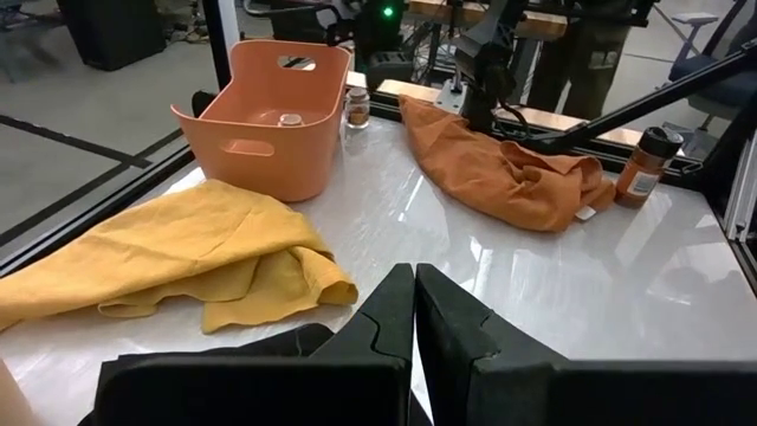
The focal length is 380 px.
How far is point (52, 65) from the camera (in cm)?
283.8
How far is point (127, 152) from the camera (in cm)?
207.9
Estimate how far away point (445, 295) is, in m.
0.08
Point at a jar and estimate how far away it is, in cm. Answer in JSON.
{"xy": [660, 142], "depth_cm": 48.9}
